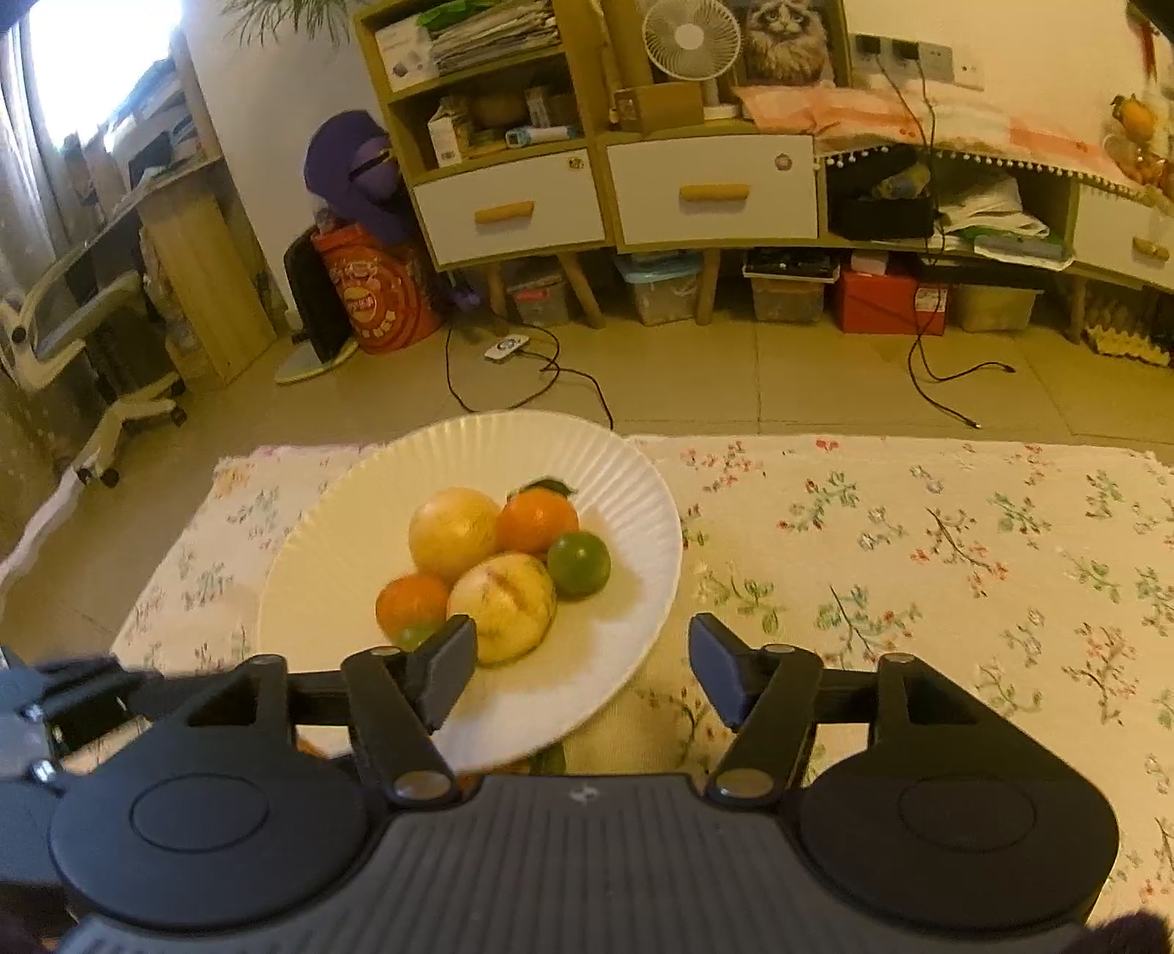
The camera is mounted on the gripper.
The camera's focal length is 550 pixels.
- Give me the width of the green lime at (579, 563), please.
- approx. 26 millimeters
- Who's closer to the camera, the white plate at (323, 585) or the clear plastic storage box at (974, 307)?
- the white plate
